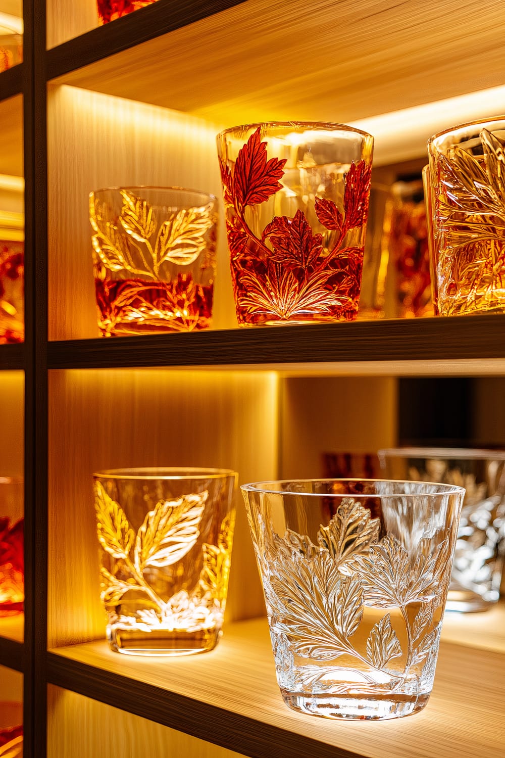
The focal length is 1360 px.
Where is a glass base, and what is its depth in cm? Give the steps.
Location: (356, 705)
Endpoints: (284, 700), (423, 706)
Apparent size = √((423 − 284)² + (706 − 700)²) = 139 px
Real size ≈ 6.4 cm
Distance = focal length × real size ÷ apparent size = 1360 × 6.4 ÷ 139 = 62.6 cm
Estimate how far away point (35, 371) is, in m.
0.774
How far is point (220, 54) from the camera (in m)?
0.714
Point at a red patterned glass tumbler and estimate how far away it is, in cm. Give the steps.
Location: (296, 220)
Endpoints: (293, 121), (297, 323)
Apparent size = √((297 − 293)² + (323 − 121)²) = 202 px
Real size ≈ 9.7 cm
Distance = focal length × real size ÷ apparent size = 1360 × 9.7 ÷ 202 = 65.3 cm
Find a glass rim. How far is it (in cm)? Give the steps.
Location: (359, 495)
Endpoints: (240, 486), (464, 489)
Apparent size = √((464 − 240)² + (489 − 486)²) = 224 px
Real size ≈ 10.6 cm
Distance = focal length × real size ÷ apparent size = 1360 × 10.6 ÷ 224 = 64.4 cm
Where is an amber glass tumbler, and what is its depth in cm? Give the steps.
Location: (153, 258)
Endpoints: (151, 187), (154, 331)
Apparent size = √((154 − 151)² + (331 − 187)²) = 144 px
Real size ≈ 7.8 cm
Distance = focal length × real size ÷ apparent size = 1360 × 7.8 ÷ 144 = 73.7 cm
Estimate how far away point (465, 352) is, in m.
0.556
